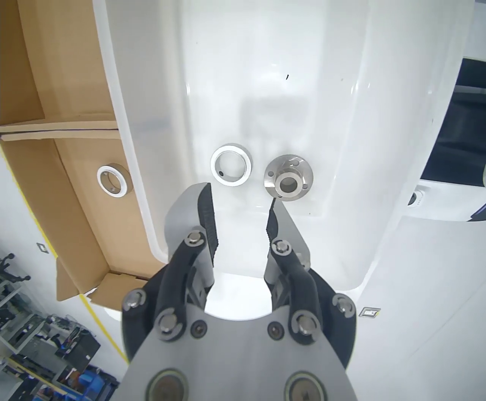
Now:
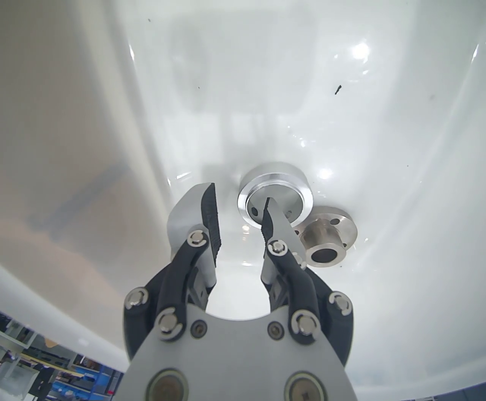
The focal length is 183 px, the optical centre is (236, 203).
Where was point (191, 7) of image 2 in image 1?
[216, 37]
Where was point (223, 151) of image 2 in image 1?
[227, 113]
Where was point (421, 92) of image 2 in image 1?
[335, 76]
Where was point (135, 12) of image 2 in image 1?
[190, 38]
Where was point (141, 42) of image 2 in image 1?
[190, 52]
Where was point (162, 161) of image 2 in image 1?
[191, 120]
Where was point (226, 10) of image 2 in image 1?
[232, 39]
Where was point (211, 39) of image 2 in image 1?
[225, 52]
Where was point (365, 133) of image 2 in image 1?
[307, 102]
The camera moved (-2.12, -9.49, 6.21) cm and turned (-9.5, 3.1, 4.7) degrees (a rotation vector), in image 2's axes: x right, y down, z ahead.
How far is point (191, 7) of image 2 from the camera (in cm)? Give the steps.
Match in image 1: (216, 37)
Lens distortion: too large to triangulate
Estimated depth ≈ 7.5 cm
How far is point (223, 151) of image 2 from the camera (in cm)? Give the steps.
Match in image 1: (227, 113)
Lens distortion: small
Without the rotation = (227, 113) rotated by (9.5, -3.1, -4.7) degrees = (206, 73)
Shift in y = 73 − 151 = -78 px
Pixels from centre = 73 − 203 = -130 px
Depth = (focal length × move down − pixels from centre × move ahead) / shift = (183 × (-9.49) − (-130) × 6.21) / (-78) = (-1736.67 − (-807.3)) / (-78) = -929.37 / (-78) = 11.9 cm
